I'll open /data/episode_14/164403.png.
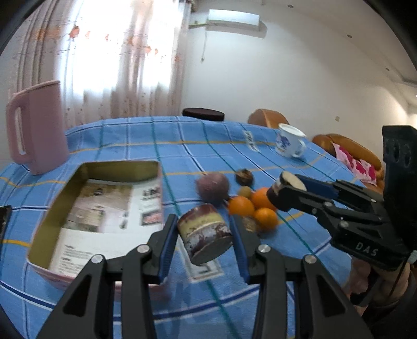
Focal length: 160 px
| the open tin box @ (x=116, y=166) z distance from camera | 238 millimetres |
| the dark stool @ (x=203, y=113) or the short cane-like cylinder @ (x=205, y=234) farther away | The dark stool |
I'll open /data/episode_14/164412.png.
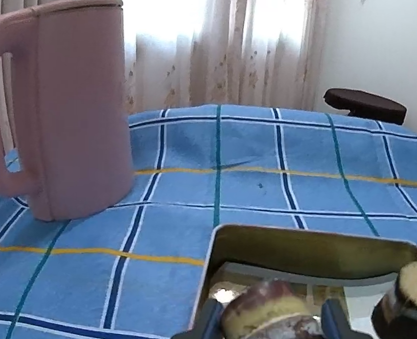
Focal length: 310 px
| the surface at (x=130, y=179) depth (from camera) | 347 millimetres |
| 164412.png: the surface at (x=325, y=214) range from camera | 294 millimetres |
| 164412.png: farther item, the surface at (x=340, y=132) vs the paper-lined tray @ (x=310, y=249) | The surface at (x=340, y=132) |
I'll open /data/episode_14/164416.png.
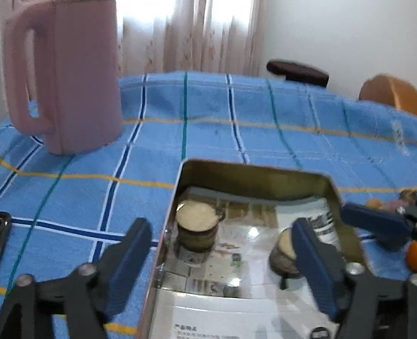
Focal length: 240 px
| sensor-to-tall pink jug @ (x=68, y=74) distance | 237 millimetres |
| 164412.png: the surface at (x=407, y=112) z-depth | 2127 millimetres |
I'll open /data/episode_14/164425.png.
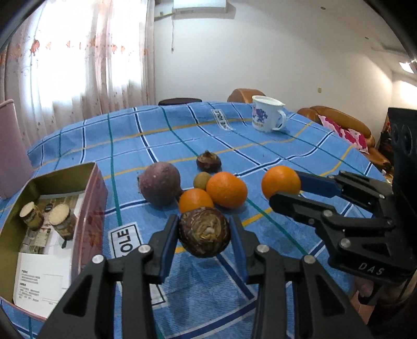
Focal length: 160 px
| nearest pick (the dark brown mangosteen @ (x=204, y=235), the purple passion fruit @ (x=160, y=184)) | The dark brown mangosteen |
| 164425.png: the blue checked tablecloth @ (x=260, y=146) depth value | 337 millimetres |
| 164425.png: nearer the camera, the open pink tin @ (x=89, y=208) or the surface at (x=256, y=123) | The open pink tin @ (x=89, y=208) |
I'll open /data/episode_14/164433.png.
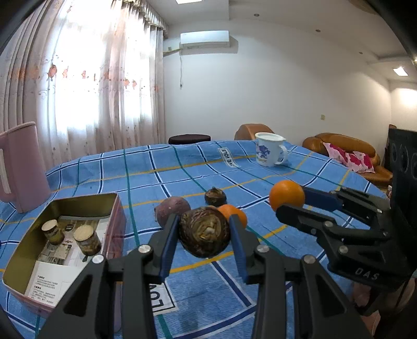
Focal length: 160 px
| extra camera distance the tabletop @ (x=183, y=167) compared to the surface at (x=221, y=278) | 311 millimetres |
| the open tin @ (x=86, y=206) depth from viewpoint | 217 millimetres |
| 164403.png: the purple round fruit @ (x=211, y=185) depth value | 226 millimetres |
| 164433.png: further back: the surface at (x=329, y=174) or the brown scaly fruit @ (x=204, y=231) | The surface at (x=329, y=174) |
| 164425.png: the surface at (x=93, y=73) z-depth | 870 millimetres |
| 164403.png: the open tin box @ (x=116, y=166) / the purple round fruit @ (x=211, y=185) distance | 161 millimetres |
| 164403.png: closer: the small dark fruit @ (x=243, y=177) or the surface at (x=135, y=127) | The small dark fruit @ (x=243, y=177) |
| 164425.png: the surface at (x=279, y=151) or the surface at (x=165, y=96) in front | The surface at (x=279, y=151) |
